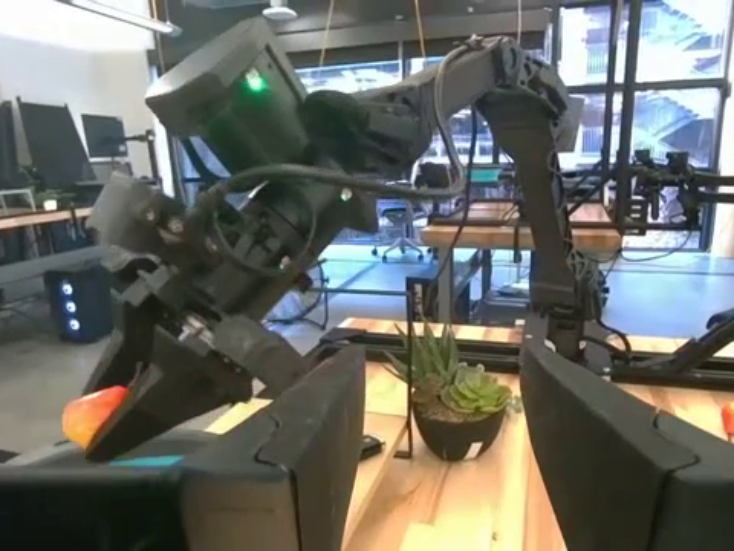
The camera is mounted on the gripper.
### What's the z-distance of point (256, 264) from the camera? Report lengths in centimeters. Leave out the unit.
27.8

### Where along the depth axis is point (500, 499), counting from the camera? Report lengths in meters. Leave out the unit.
0.448

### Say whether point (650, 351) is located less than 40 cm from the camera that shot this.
No

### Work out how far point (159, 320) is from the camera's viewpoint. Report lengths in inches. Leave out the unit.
11.6

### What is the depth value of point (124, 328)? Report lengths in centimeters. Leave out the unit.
28.6

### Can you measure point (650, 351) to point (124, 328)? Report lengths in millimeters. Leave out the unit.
694

